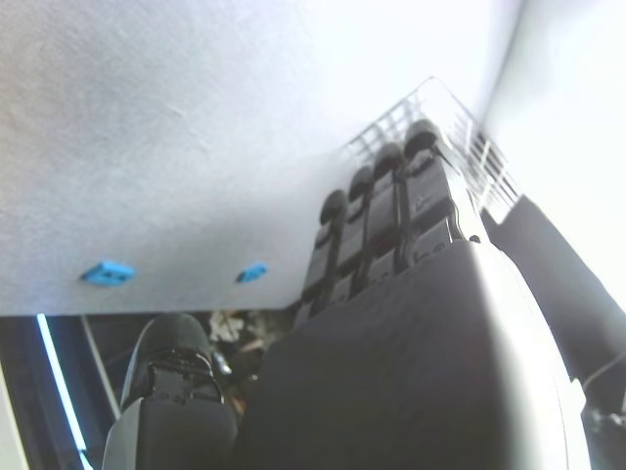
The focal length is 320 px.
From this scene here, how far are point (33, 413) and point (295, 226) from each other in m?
0.476

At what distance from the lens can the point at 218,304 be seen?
2.073ft

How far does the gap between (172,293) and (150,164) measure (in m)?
0.277

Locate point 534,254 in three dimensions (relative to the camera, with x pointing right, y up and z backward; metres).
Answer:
(0.408, -0.008, -0.656)

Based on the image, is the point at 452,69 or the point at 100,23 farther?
the point at 452,69

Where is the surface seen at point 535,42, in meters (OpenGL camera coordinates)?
(0.233, 0.241, -0.368)

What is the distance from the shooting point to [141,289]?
418 mm

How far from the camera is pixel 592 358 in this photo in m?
0.564

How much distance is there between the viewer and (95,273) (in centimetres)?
32.6

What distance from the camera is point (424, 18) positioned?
0.280 m

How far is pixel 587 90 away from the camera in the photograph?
363mm

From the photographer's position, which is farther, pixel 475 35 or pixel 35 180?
pixel 475 35

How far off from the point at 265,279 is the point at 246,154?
39.7cm

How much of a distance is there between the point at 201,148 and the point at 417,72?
0.235 metres

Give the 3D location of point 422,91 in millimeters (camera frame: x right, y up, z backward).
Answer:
(102, 185, -375)

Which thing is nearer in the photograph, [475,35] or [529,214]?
[475,35]

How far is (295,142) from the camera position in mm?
325

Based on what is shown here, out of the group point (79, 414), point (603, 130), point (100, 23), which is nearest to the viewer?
point (100, 23)

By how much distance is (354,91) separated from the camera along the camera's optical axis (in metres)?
0.308

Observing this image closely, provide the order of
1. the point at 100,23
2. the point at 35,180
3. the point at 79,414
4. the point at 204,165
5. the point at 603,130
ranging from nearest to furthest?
the point at 100,23
the point at 35,180
the point at 204,165
the point at 603,130
the point at 79,414

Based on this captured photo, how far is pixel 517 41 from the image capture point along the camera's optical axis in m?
0.386

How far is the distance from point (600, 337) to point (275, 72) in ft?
2.193
